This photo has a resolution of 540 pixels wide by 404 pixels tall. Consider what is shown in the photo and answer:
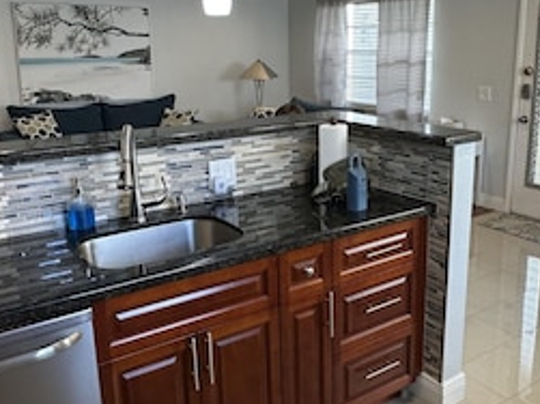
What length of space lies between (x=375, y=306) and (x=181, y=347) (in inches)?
30.8

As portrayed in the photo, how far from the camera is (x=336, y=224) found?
1.94m

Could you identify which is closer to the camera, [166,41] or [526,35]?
[526,35]

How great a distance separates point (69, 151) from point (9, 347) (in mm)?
698

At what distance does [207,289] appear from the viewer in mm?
1695

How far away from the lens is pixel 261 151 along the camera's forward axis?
2.32m

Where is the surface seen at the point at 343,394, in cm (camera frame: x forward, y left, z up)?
(214, -29, -72)

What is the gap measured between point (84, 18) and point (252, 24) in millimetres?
2010

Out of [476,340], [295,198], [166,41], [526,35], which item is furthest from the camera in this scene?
[166,41]

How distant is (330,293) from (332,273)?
7 cm

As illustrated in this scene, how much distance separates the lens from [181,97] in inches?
259

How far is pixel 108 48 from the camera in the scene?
5.94 metres

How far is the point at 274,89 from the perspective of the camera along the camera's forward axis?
23.7ft

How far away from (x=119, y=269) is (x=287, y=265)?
53cm

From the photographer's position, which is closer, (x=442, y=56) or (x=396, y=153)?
(x=396, y=153)

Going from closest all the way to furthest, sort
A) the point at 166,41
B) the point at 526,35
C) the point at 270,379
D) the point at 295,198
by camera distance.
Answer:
the point at 270,379, the point at 295,198, the point at 526,35, the point at 166,41

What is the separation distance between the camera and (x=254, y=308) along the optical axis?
5.91 ft

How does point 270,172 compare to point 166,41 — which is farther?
point 166,41

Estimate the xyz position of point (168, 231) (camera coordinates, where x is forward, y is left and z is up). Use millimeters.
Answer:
(2078, 357, -100)

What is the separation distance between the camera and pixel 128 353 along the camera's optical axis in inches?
63.6

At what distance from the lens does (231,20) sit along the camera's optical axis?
6.64m

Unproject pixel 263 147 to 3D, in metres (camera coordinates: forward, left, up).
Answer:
(2.32, 0.02, 0.23)

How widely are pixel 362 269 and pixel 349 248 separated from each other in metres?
0.12
